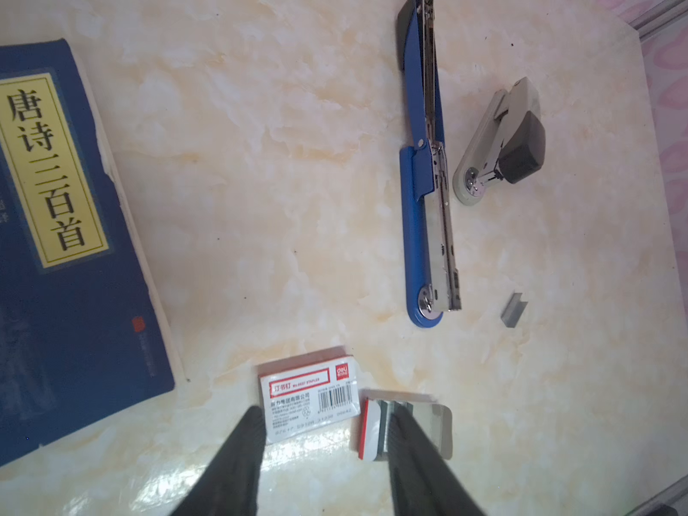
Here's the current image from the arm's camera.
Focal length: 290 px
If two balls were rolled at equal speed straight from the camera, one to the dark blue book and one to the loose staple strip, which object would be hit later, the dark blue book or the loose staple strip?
The loose staple strip
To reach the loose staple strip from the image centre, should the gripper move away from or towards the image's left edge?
Away from
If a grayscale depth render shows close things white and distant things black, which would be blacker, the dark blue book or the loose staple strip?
The loose staple strip
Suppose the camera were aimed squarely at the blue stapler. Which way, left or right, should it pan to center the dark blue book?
Left
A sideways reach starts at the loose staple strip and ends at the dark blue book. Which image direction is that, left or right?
Left
